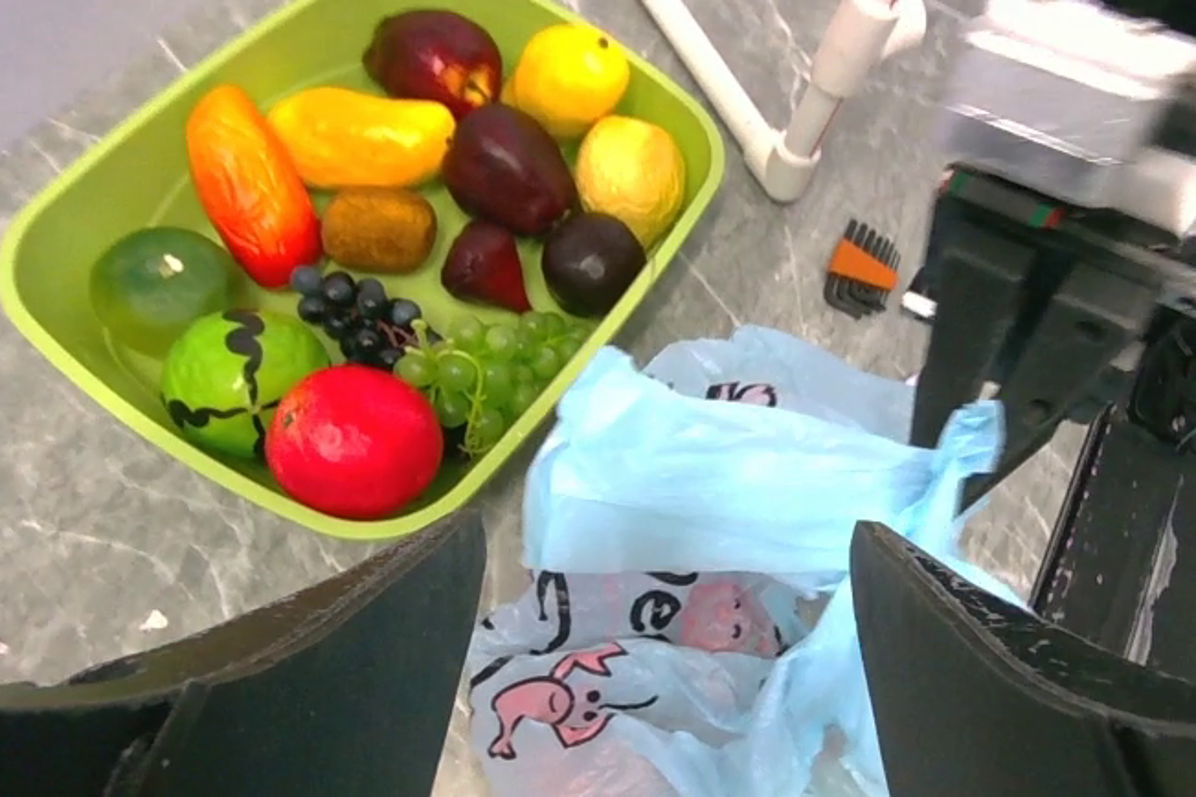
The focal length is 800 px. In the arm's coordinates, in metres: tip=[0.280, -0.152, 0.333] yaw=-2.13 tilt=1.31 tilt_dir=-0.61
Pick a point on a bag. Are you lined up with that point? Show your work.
Bag: at (669, 685)
Spot straight below the gripper: (606, 674)
Error right in the image ≈ 0.025 m
Error up in the image ≈ -0.004 m
Image right, in the arm's axes = (cos(yaw), sin(yaw)) = (cos(-2.13), sin(-2.13)) = (-0.531, -0.848)
Image up, in the arm's axes = (-sin(yaw), cos(yaw)) = (0.848, -0.531)
Move = error right * image right + error up * image up = 0.025 * (-0.531, -0.848) + (-0.004) * (0.848, -0.531) = (-0.017, -0.019) m
Target = tip + move = (0.280, -0.152) + (-0.017, -0.019) = (0.263, -0.171) m
Distance to move = sqrt((-0.017)^2 + (-0.019)^2) = 0.025 m
Lined up (within 0.02 m)? 0.025 >= 0.02, so no
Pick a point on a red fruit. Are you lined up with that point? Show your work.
Red fruit: at (357, 447)
Spot straight below the gripper: (606, 674)
Error right in the image ≈ -0.119 m
Error up in the image ≈ 0.101 m
Image right, in the arm's axes = (cos(yaw), sin(yaw)) = (cos(-2.13), sin(-2.13)) = (-0.531, -0.848)
Image up, in the arm's axes = (-sin(yaw), cos(yaw)) = (0.848, -0.531)
Move = error right * image right + error up * image up = -0.119 * (-0.531, -0.848) + 0.101 * (0.848, -0.531) = (0.149, 0.047) m
Target = tip + move = (0.280, -0.152) + (0.149, 0.047) = (0.429, -0.105) m
Distance to move = sqrt(0.149^2 + 0.047^2) = 0.156 m
Lined up (within 0.02 m)? 0.156 >= 0.02, so no
